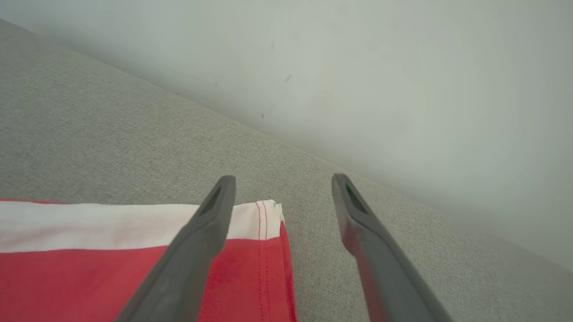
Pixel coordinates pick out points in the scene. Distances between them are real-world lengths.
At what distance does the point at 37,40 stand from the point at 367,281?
17.93 inches

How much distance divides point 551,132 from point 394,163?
0.187 m

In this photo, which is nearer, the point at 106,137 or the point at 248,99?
the point at 106,137

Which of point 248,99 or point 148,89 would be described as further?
point 248,99

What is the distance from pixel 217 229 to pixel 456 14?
298 millimetres

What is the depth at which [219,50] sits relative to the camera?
359mm

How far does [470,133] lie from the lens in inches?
12.00

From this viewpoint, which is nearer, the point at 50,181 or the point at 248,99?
the point at 50,181

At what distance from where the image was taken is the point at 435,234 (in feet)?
0.743

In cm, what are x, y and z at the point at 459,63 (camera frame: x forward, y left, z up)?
(26.0, -19.0, 10.8)

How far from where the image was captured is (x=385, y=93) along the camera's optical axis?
0.312m

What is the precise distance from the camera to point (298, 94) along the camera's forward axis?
0.361 metres

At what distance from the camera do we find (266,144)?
26.1 centimetres

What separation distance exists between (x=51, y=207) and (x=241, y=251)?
13.2 cm

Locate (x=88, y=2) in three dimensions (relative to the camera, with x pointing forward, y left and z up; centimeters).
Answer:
(38.3, 31.4, 25.2)

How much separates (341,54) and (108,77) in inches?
10.82

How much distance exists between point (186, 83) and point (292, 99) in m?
0.194

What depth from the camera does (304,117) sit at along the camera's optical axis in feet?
1.266

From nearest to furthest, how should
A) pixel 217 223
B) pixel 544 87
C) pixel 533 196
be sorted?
pixel 217 223 → pixel 544 87 → pixel 533 196

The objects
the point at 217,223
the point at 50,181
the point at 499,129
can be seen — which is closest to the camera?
the point at 217,223

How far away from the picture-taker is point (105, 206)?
17.0 centimetres

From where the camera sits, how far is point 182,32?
1.186 feet

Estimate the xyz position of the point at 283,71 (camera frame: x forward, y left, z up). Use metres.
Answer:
(0.345, 0.005, 0.126)
